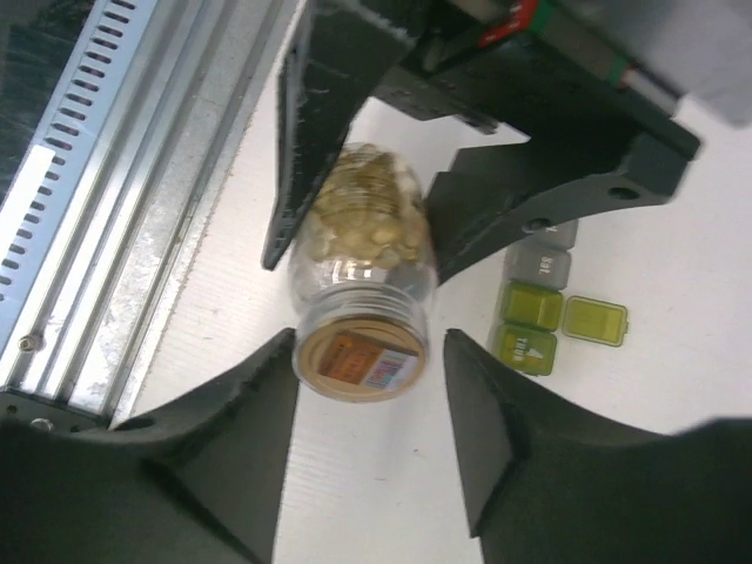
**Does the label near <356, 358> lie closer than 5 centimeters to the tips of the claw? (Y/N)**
Y

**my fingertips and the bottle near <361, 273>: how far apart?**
about 2.7 centimeters

